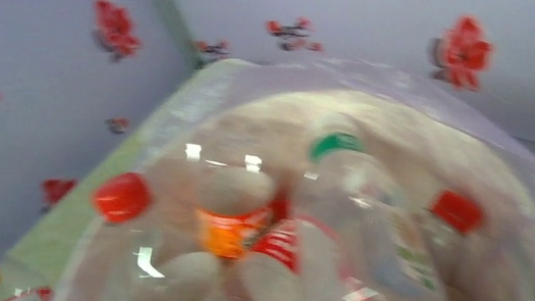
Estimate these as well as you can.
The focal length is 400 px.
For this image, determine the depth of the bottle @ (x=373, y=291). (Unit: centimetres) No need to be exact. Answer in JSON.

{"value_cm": 18}

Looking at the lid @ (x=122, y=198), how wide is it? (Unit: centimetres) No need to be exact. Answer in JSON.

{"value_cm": 3}

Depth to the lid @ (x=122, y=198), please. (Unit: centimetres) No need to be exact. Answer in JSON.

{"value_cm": 22}

